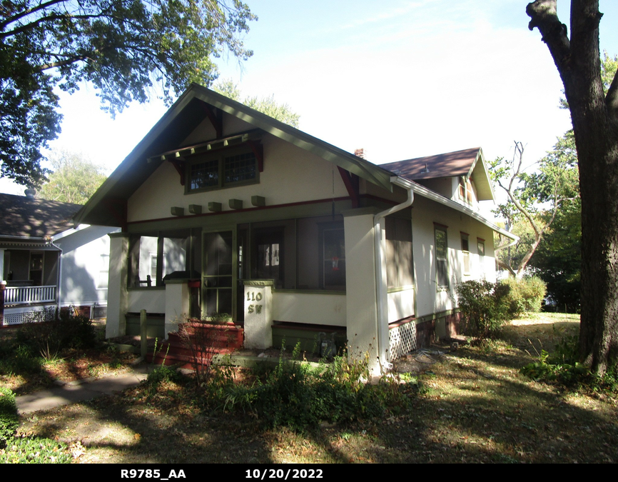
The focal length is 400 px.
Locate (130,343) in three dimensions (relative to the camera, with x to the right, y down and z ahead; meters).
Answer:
(-4.64, 2.66, 10.40)

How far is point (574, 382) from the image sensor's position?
623 cm

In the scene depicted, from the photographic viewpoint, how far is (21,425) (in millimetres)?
5340

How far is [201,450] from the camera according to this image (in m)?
4.48

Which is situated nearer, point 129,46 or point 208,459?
point 208,459

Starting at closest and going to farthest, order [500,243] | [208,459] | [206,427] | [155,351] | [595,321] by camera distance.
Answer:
[208,459], [206,427], [595,321], [155,351], [500,243]

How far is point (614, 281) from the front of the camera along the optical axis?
20.2 ft

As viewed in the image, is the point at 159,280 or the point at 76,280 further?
the point at 76,280

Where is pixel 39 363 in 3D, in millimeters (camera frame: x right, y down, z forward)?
(-5764, 2626, 8539)

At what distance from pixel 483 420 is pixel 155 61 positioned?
16.1 meters

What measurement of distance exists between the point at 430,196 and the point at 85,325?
917 cm

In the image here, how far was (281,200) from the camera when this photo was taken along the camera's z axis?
8.67 metres

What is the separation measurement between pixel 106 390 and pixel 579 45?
9.82 metres

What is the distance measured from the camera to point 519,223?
175ft

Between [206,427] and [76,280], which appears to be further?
[76,280]

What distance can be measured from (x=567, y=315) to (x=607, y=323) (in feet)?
44.0

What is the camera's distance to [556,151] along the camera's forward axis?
34.6 metres

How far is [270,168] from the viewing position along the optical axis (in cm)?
891

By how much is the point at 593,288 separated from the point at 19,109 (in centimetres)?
1816

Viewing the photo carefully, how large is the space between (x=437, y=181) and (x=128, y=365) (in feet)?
30.6

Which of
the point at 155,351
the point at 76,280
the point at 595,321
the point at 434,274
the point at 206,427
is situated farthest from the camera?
the point at 76,280

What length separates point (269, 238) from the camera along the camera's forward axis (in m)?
9.87

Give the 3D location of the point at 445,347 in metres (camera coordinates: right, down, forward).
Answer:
(3.32, 2.59, 9.70)
